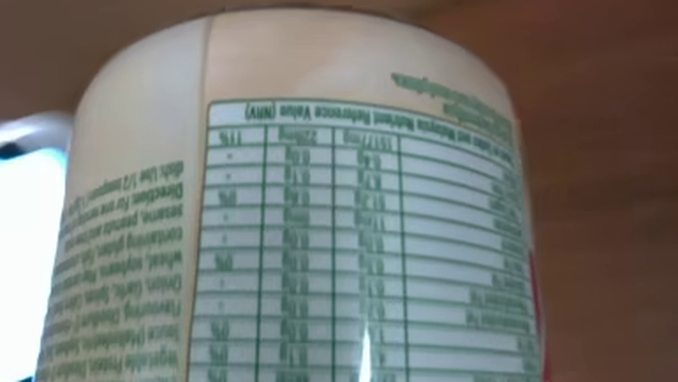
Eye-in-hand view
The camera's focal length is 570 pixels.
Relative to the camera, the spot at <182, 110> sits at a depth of six centimetres.
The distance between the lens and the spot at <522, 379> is seven centimetres.
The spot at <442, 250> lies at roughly six centimetres from the camera.
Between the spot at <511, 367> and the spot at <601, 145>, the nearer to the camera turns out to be the spot at <511, 367>.
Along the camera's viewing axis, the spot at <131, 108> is seven centimetres out.
